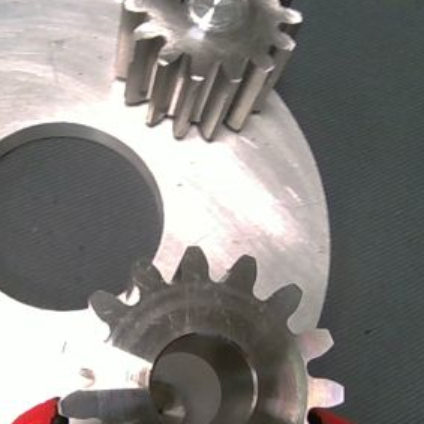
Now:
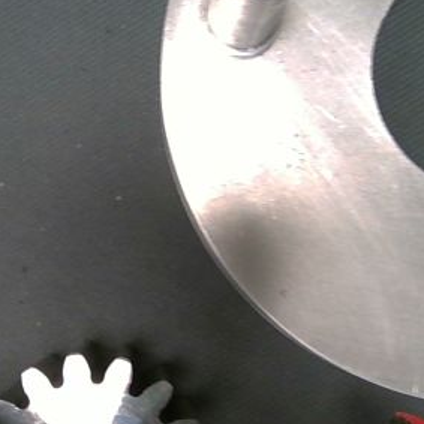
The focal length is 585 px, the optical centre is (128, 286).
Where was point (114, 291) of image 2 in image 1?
out of view
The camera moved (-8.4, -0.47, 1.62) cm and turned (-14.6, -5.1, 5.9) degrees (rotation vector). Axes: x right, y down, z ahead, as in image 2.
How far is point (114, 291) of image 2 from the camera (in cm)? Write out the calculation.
In image 1: out of view, so can't triangulate
Depth ~ 12.7 cm
